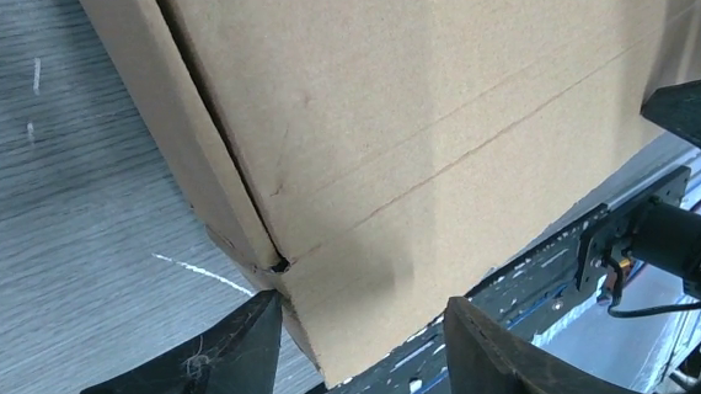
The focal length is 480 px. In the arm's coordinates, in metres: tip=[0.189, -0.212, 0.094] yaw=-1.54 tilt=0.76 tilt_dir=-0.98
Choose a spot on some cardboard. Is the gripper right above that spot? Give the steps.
Cardboard: at (378, 115)
Where the gripper would land: (358, 295)
Gap right in the picture ≈ 0.007 m
Gap up in the picture ≈ 0.055 m
Picture right, in the arm's axes = (cos(yaw), sin(yaw)) = (cos(-1.54), sin(-1.54)) = (0.031, -1.000)
Picture up, in the arm's axes = (-sin(yaw), cos(yaw)) = (1.000, 0.031)
Move = gap right × picture right + gap up × picture up = 0.007 × (0.031, -1.000) + 0.055 × (1.000, 0.031) = (0.055, -0.005) m
Goal = tip + move = (0.189, -0.212) + (0.055, -0.005) = (0.244, -0.217) m
Length of the move = √(0.055² + (-0.005)²) = 0.055 m
Lined up (within 0.02 m)? 0.055 ≥ 0.02, so no
